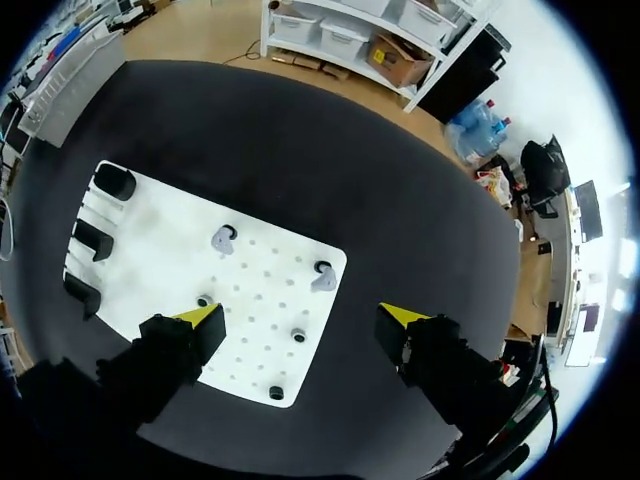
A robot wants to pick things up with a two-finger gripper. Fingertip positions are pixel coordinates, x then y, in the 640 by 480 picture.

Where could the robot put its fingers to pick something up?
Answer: [[285, 286], [347, 275]]

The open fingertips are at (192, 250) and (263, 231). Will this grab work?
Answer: Yes

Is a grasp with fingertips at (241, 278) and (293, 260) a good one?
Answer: No

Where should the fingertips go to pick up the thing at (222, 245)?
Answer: [[206, 250], [249, 240]]

